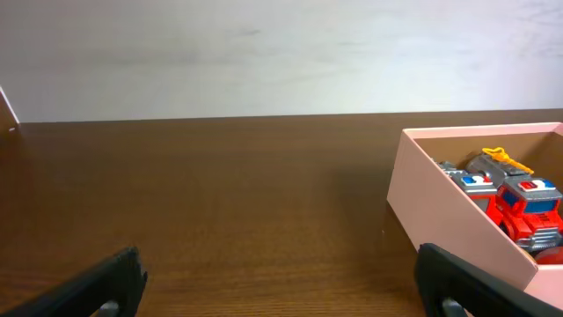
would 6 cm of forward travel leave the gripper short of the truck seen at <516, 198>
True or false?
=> true
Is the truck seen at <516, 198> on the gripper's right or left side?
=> right
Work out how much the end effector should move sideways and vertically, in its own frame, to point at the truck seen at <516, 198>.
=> right 22.8 cm, down 8.3 cm
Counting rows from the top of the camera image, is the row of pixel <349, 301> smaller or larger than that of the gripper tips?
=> larger
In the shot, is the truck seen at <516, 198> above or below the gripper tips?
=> above
